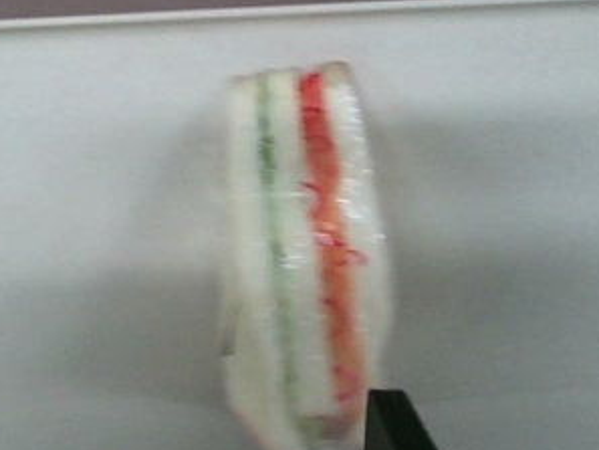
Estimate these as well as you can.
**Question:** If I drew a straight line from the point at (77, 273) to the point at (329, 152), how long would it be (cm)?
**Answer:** Looks like 12.4cm.

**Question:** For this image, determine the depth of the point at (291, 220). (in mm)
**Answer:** It's about 276mm away.

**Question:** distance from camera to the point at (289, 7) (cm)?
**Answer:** The camera is 30.7cm from the point at (289, 7).

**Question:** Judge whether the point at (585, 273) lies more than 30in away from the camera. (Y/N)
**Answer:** N

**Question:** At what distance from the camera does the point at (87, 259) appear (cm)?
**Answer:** It's roughly 33.1cm from the lens.

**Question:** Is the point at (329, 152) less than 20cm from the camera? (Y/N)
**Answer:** N

